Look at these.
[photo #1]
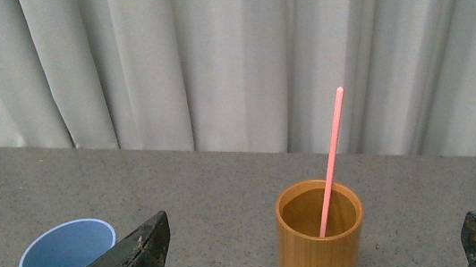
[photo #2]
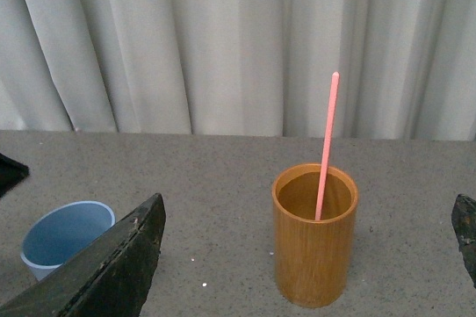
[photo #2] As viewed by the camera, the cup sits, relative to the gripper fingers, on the left.
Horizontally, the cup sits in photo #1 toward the right.
